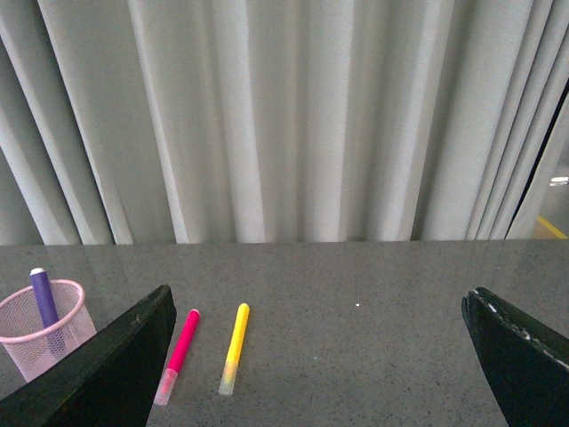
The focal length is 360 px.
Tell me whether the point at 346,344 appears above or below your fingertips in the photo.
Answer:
In the photo, the point at 346,344 is below the fingertips.
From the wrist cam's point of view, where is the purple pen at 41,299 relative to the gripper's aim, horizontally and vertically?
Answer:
Shift it 280 mm left and 204 mm down.
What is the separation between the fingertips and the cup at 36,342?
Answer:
Around 369 mm, I'd say.
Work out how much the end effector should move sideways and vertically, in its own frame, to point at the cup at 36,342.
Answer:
Shift 255 mm left and 211 mm down.
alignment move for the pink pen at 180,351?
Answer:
It needs 135 mm left and 282 mm down.
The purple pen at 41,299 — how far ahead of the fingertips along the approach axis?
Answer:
215 mm.
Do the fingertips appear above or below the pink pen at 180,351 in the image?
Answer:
In the image, the fingertips are above the pink pen at 180,351.
